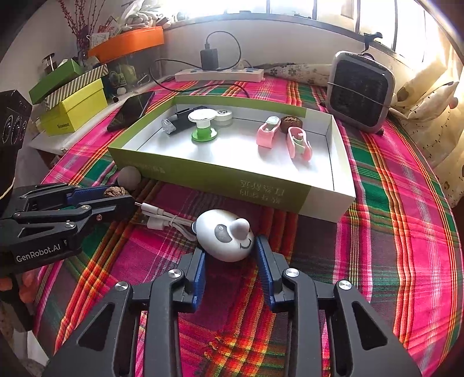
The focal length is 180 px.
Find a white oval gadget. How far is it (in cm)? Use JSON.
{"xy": [226, 236], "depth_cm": 10.5}
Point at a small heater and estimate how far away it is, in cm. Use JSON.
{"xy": [361, 85], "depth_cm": 18.7}
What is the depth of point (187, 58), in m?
0.492
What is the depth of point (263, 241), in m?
0.109
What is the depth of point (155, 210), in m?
0.135
